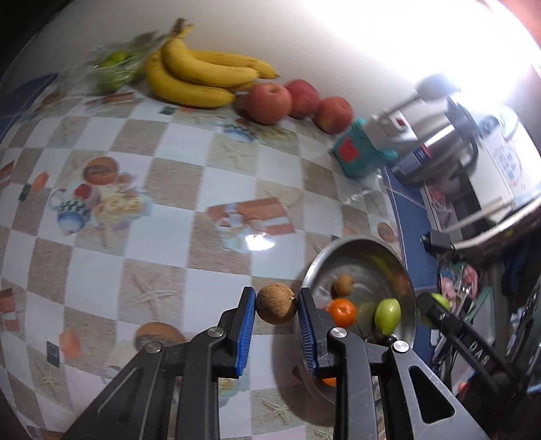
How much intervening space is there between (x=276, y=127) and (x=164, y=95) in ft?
0.615

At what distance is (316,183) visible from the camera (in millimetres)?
296

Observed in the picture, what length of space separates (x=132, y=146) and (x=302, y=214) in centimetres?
23.7

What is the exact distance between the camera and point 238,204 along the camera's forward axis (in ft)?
0.762

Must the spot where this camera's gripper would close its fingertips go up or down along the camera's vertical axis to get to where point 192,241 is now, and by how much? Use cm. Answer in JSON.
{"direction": "up", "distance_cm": 3.2}

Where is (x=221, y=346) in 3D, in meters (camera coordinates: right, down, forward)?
(-0.020, 0.041, 0.070)

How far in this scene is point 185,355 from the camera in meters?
0.064

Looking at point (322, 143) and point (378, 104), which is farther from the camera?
point (378, 104)

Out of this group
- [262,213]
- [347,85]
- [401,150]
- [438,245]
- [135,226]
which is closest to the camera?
[135,226]

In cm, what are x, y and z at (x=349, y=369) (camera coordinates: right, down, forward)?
(2.4, 4.1, 5.3)

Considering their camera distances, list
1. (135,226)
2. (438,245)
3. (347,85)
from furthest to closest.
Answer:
(438,245), (347,85), (135,226)

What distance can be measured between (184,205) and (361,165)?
0.277 m

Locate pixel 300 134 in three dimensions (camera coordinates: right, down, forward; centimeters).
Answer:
(4.5, -17.8, 32.4)

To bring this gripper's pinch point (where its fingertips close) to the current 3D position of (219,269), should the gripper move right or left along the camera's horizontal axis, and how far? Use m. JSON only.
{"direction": "left", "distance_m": 0.054}

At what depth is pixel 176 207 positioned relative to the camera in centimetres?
20.1

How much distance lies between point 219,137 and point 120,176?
139mm

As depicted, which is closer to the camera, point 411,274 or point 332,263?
point 332,263

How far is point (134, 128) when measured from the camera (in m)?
0.200

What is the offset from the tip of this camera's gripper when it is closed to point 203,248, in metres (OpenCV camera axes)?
(-0.071, -0.025, 0.070)

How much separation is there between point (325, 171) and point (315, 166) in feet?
0.064

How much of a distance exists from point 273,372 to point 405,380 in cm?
17.6

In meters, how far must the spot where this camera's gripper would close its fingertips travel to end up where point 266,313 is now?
0.024

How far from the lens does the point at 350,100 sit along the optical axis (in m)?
0.369

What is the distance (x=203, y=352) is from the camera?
2.44 inches

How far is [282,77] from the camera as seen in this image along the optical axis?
0.316 metres

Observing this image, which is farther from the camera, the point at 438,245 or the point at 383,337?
the point at 438,245

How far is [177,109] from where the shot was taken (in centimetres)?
23.7
